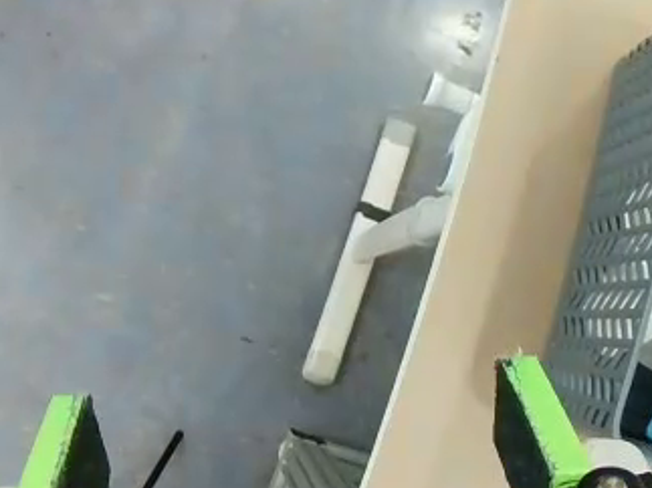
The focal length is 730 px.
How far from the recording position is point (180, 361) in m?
1.316

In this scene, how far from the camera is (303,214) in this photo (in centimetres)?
136.8

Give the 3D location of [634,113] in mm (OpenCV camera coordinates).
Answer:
(210, -85, 459)

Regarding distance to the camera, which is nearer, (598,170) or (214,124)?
(598,170)

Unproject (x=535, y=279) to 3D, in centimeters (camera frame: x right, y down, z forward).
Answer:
(14.7, 2.6, 49.8)

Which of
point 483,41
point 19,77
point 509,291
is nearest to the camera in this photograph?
point 509,291

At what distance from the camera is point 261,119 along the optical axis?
1.369m

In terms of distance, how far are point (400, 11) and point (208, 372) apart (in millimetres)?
807

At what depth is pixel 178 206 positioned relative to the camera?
1335 mm

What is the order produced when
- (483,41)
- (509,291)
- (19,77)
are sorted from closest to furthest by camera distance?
1. (509,291)
2. (19,77)
3. (483,41)

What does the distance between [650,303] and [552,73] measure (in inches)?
8.40

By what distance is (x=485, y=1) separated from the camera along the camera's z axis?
1458 millimetres

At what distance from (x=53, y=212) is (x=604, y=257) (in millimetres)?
1098

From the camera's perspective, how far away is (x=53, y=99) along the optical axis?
131.3cm

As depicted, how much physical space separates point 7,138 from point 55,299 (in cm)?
32.3

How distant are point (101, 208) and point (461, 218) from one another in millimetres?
966

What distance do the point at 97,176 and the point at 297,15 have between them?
1.651 ft

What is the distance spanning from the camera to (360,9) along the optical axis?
1.416m

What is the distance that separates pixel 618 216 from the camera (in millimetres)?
444

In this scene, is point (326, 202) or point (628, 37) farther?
point (326, 202)

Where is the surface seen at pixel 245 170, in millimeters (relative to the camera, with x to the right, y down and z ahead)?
(-151, -137, 1358)

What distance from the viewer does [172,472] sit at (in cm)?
129.7

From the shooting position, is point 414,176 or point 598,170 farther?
point 414,176
